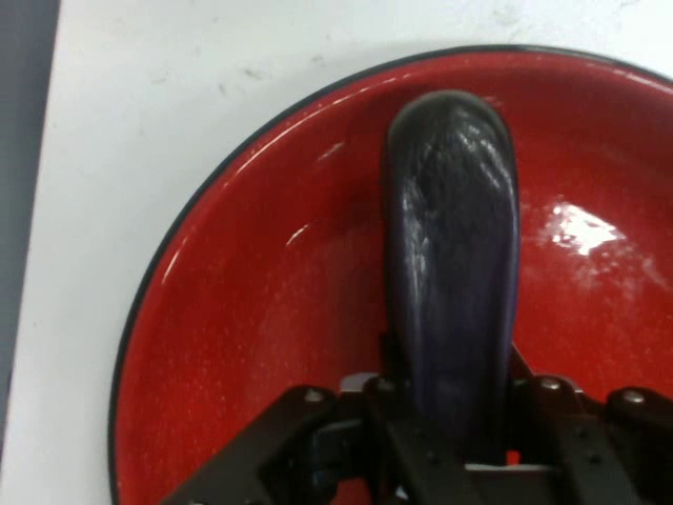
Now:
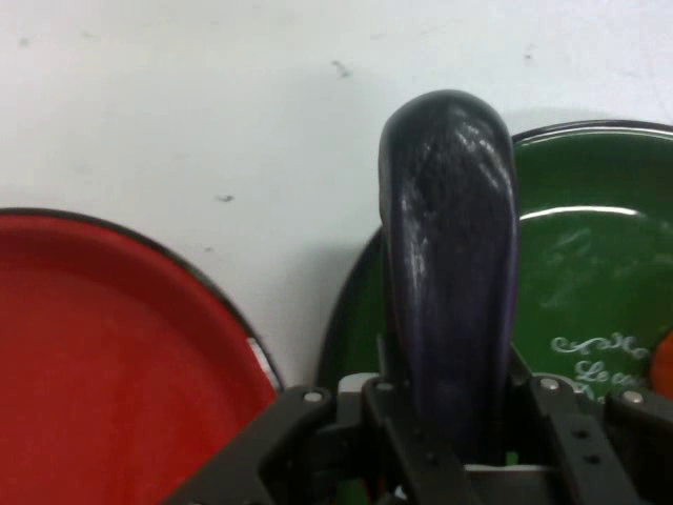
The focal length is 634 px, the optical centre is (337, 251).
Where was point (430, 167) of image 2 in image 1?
moved
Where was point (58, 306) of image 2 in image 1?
hidden
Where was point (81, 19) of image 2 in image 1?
out of view
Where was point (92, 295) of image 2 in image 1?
[543, 157]
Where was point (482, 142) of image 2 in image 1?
moved
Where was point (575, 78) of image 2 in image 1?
out of view
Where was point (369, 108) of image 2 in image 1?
out of view
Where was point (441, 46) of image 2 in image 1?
out of view
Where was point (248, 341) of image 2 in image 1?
out of view
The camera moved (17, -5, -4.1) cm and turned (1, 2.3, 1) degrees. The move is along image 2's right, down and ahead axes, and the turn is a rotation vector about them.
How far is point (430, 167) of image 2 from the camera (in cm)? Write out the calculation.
Match in image 1: it moved, so can't triangulate
Depth ≈ 15.3 cm
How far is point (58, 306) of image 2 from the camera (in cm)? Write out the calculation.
Match in image 1: hidden, so can't triangulate
Depth ≈ 27.7 cm
